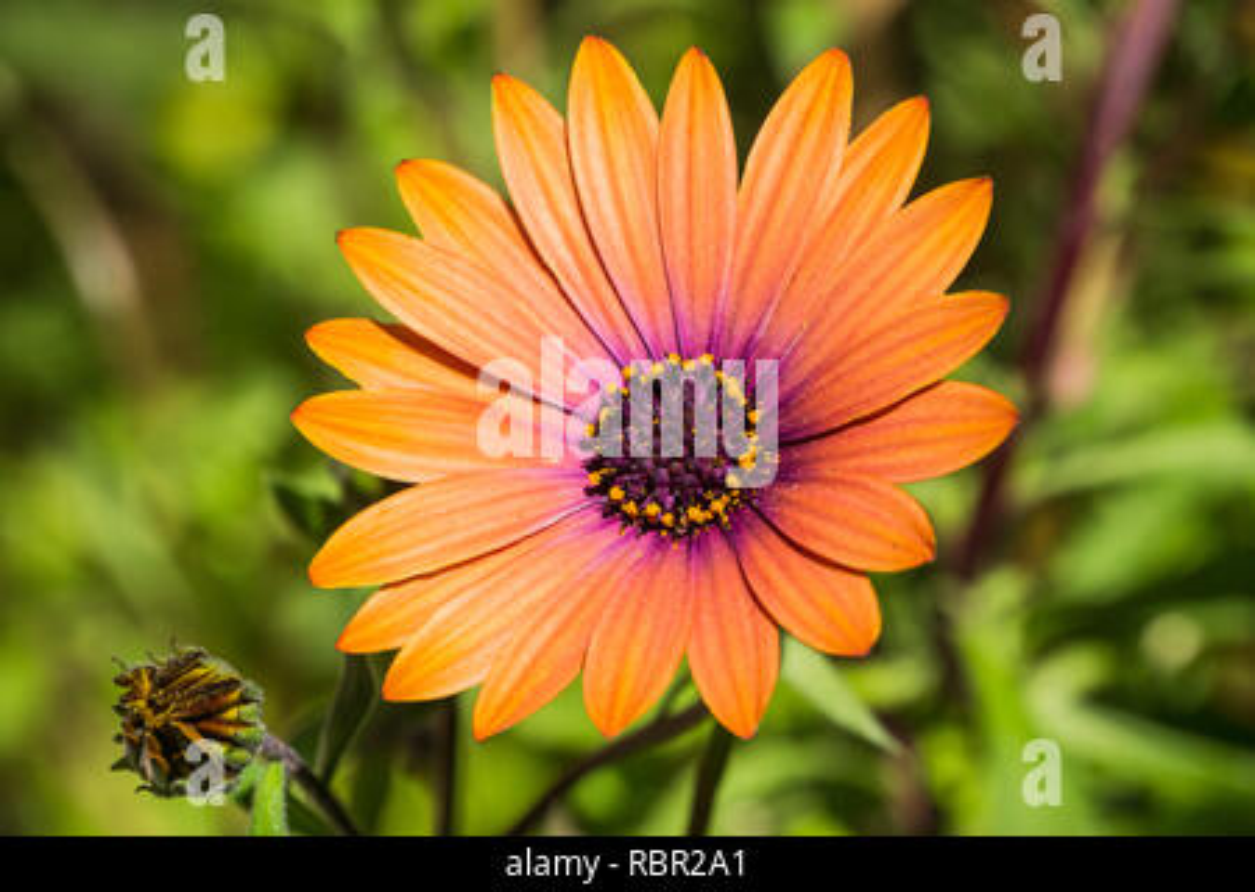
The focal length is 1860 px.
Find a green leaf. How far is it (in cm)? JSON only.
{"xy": [344, 714], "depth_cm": 16.4}
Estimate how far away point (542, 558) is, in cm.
16.4
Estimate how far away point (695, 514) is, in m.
0.177
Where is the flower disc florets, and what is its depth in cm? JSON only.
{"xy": [676, 447], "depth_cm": 19.0}
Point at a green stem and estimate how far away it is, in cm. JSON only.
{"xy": [609, 756], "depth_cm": 16.5}
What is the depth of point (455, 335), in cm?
16.2
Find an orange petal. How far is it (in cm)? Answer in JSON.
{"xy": [620, 182], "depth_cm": 16.4}
